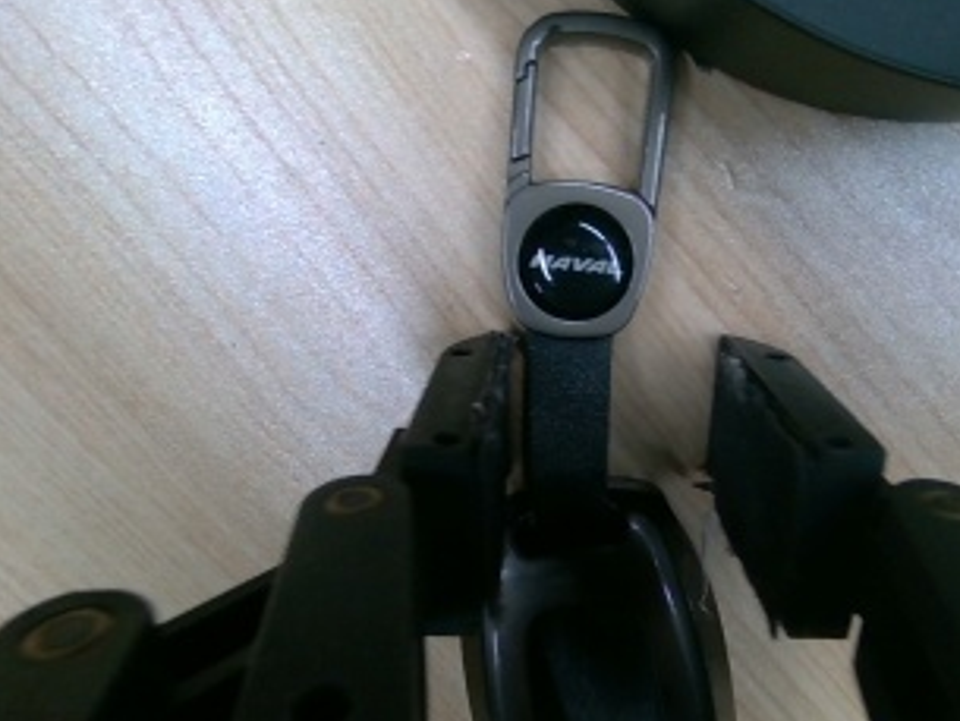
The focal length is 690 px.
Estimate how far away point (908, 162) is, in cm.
9.7
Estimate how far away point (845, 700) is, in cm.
12.2
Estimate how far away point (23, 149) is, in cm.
9.7
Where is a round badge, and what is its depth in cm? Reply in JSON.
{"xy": [574, 262], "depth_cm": 8.1}
